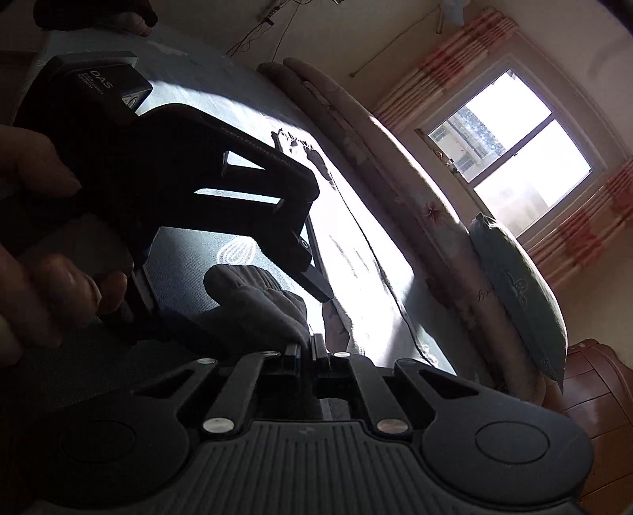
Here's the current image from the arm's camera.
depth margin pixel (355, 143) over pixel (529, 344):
25 cm
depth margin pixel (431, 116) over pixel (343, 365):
211 cm
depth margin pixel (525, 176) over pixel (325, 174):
128 cm
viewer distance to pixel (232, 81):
69 cm
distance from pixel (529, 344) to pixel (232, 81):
126 cm
